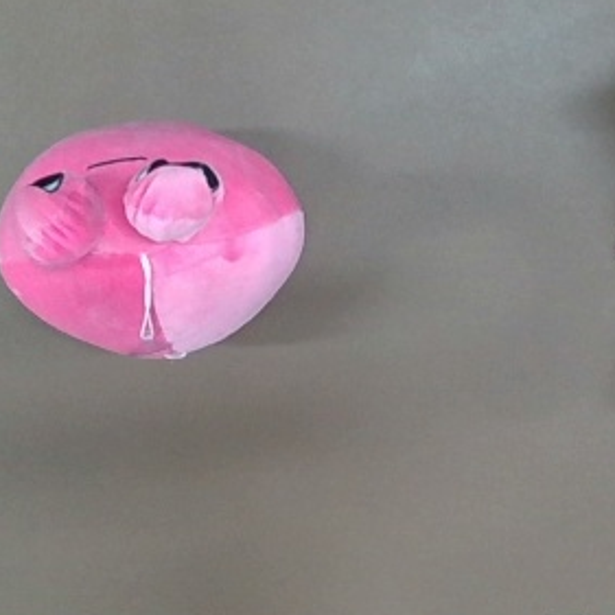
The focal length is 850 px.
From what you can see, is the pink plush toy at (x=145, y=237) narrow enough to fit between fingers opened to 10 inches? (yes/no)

Yes.

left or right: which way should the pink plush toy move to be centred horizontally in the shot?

right

